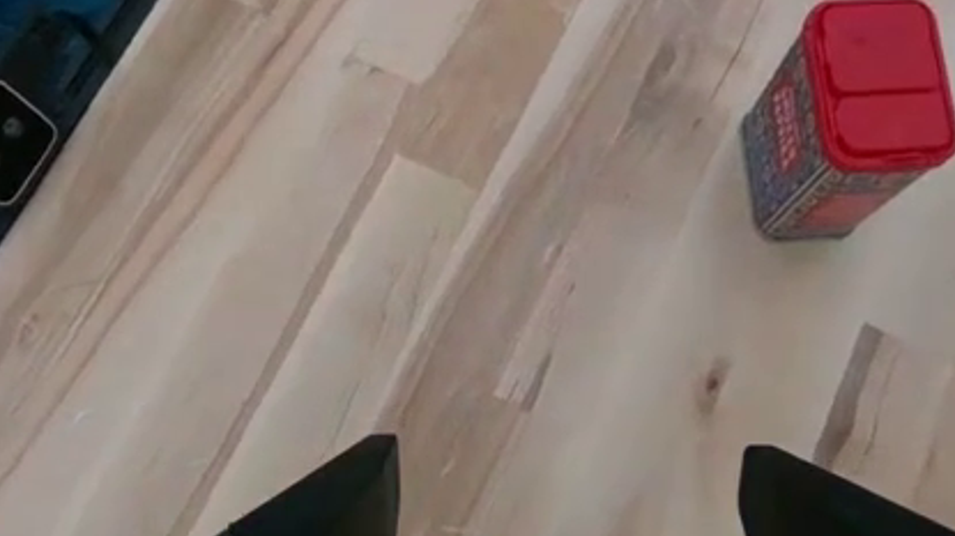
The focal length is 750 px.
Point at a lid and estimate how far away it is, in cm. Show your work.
Position in the image: (877, 65)
Edges: (815, 94), (944, 74)
Size in the image = √((944 - 815)² + (94 - 74)²) = 131 px
Physical size ≈ 4.5 cm
Depth = focal length × physical size / size in the image = 750 × 4.5 / 131 = 25.8 cm
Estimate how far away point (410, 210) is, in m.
0.337
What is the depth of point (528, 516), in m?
0.309
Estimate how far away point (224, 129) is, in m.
0.344
